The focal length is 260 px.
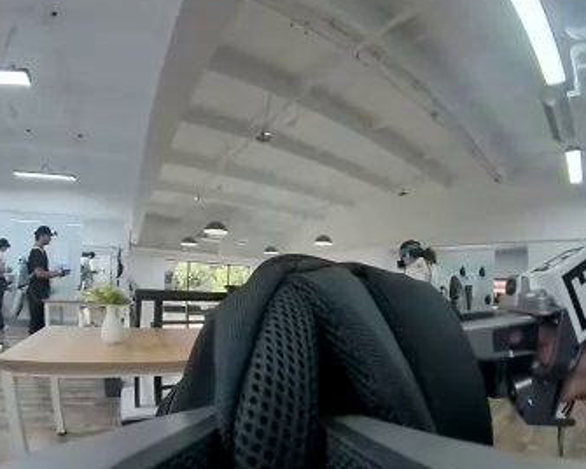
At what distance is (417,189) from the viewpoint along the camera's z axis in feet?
21.695

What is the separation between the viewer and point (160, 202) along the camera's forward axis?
662.6 centimetres

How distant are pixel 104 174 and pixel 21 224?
2203 millimetres

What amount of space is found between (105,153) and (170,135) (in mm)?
4601

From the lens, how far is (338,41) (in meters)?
2.353

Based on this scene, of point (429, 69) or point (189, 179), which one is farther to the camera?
point (189, 179)

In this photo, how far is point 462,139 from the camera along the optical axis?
376.1 cm

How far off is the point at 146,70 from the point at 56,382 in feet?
11.937

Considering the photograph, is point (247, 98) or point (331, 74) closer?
point (331, 74)

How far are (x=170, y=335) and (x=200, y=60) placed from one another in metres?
1.562

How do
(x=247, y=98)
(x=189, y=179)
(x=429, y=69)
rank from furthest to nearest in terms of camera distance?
1. (x=189, y=179)
2. (x=247, y=98)
3. (x=429, y=69)

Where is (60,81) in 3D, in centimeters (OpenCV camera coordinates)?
(-312.1, -230.6, 274.0)

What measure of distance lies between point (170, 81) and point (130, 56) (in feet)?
7.719

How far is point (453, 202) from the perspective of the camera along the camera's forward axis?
5960mm

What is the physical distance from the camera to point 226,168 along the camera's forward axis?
5915 mm

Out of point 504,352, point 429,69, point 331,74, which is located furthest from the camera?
point 331,74

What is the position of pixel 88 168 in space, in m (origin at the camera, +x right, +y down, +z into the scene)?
(-4.548, -1.662, 5.040)

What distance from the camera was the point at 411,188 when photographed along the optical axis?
6.741 meters

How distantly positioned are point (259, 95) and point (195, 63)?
2.829 meters

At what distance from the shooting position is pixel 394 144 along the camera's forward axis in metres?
4.663

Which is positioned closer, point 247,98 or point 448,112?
point 448,112

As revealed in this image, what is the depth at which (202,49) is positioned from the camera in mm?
1118

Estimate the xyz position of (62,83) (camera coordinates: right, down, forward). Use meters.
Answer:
(-3.126, -2.298, 2.782)
